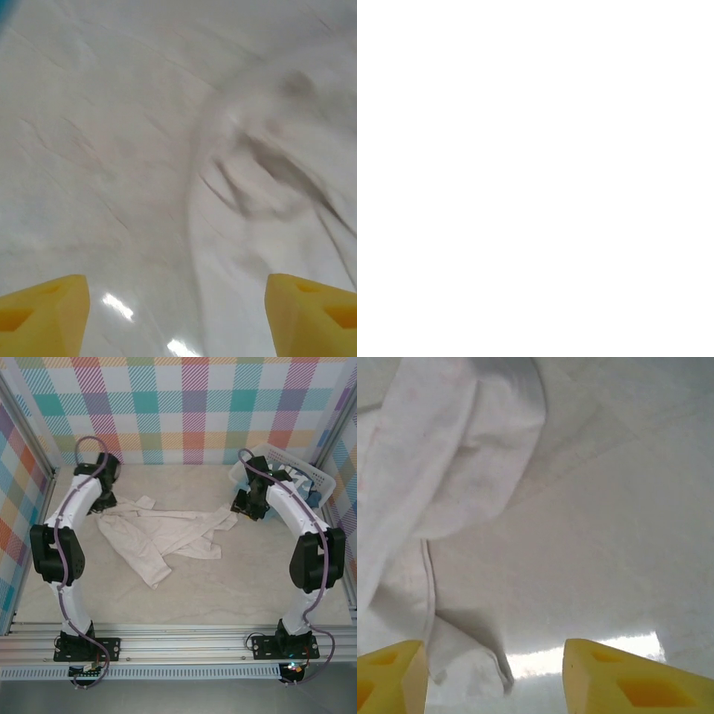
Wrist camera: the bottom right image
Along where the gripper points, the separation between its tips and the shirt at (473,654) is 11.7 cm.
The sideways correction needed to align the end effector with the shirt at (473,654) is 1.2 cm to the left.
